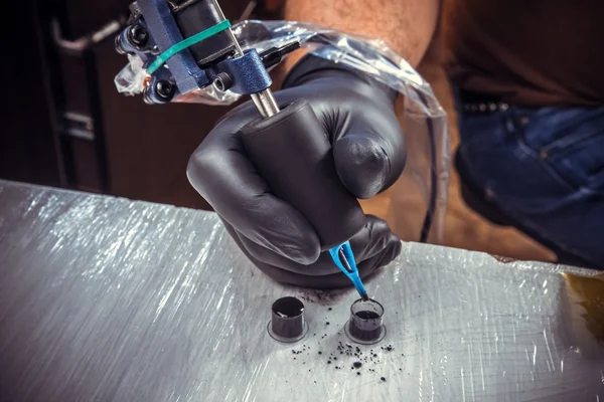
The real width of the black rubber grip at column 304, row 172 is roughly 3.3 centimeters.
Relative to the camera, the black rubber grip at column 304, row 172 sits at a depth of 41.2 centimeters.
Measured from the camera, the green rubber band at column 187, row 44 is 39.6 centimeters away.
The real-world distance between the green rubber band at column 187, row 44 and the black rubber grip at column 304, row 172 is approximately 8.1 centimeters.
